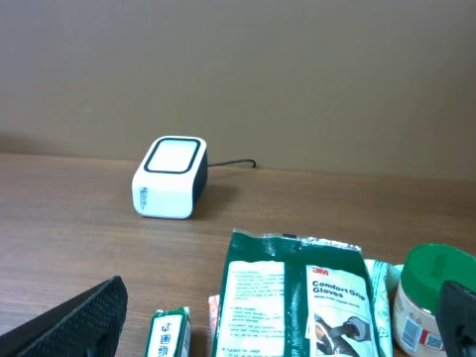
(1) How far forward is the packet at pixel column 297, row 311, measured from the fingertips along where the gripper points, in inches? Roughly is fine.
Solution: about 5 in
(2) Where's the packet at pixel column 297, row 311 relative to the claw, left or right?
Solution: right
